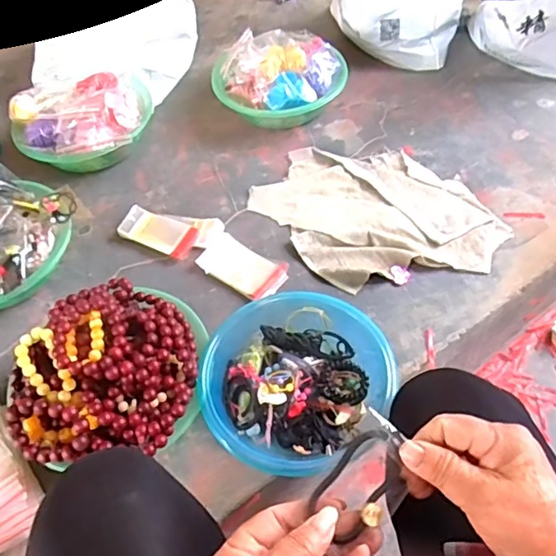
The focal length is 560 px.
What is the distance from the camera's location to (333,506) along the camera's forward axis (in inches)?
13.52

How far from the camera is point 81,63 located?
3.684 feet

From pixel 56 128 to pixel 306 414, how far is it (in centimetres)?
62.9

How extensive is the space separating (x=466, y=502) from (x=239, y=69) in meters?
0.884

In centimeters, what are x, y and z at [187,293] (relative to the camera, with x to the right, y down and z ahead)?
(-13.2, 2.2, 81.5)

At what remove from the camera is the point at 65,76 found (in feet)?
3.590

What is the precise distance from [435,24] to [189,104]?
51.2cm

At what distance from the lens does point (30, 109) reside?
36.92 inches

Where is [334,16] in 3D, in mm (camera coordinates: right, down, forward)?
(121, -564, 1206)

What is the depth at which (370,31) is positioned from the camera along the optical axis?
1096 mm

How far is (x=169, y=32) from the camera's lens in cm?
120.0

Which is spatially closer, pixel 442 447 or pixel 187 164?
pixel 442 447

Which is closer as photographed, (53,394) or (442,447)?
(442,447)

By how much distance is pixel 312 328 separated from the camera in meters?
0.738

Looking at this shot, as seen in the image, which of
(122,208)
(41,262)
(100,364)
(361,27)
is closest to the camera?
(100,364)

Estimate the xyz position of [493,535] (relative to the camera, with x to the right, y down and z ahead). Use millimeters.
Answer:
(118, 141, 306)

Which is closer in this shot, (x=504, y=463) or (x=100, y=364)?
(x=504, y=463)

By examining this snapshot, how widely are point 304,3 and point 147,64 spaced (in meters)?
0.421

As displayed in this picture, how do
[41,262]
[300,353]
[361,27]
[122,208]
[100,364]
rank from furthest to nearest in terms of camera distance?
[361,27]
[122,208]
[41,262]
[300,353]
[100,364]

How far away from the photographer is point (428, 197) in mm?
895

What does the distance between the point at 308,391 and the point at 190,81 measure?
0.724m

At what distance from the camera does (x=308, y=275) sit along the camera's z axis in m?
0.818

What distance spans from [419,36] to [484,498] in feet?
3.304
